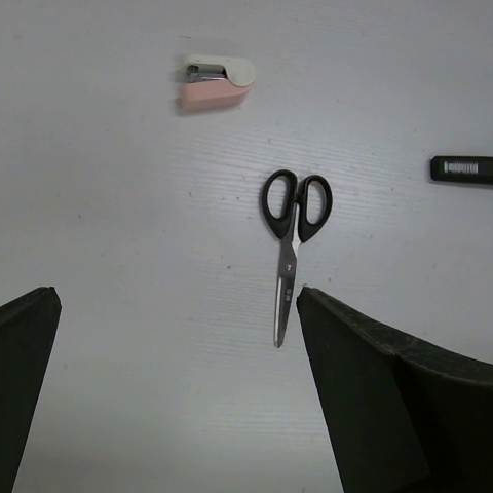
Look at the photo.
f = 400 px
lateral correction for the blue-capped marker at (475, 168) = right
forward TCP travel left to the pink-white eraser at (215, 84) (mm) = 245
the scissors at (292, 231) lateral side relative to the gripper = right
